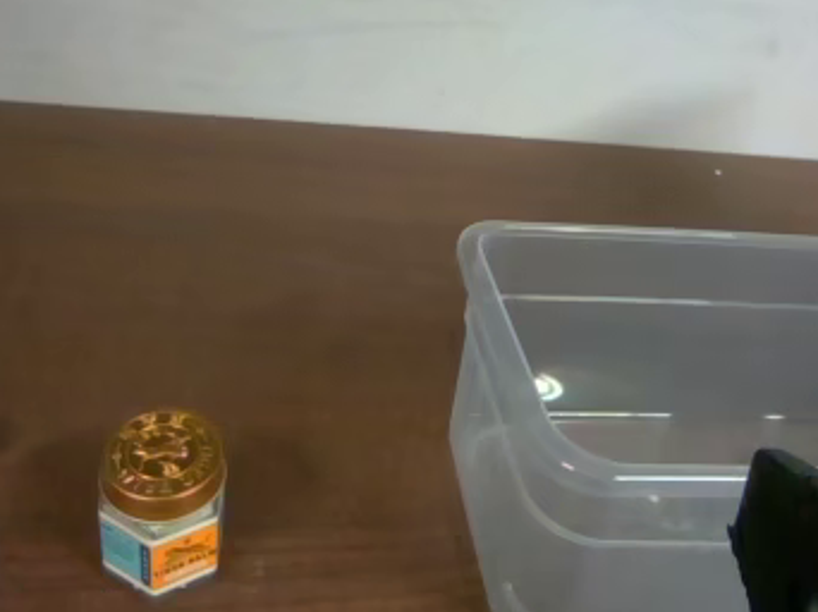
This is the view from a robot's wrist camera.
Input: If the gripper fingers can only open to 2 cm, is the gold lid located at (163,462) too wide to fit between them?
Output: Yes.
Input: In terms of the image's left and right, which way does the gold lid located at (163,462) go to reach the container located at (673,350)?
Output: Right.
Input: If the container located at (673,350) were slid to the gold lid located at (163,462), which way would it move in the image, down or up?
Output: Down.
